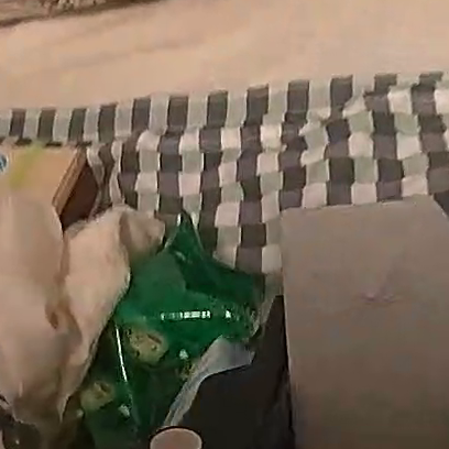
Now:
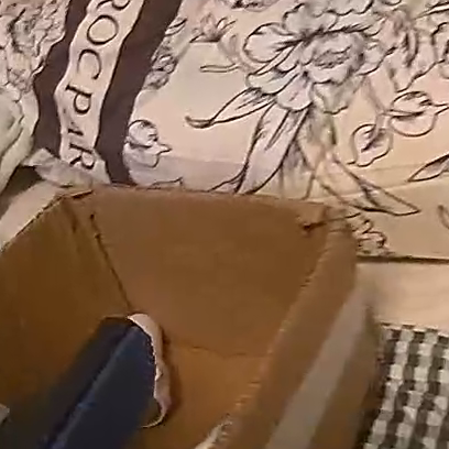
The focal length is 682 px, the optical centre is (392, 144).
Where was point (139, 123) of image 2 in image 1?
out of view
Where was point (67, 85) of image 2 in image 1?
out of view
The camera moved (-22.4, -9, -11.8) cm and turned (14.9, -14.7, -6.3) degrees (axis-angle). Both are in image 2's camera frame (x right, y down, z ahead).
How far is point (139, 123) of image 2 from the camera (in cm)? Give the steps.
Match in image 1: out of view, so can't triangulate
Depth by eye ≈ 57.5 cm
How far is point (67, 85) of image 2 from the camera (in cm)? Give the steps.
Match in image 1: out of view, so can't triangulate
Depth by eye ≈ 59.4 cm
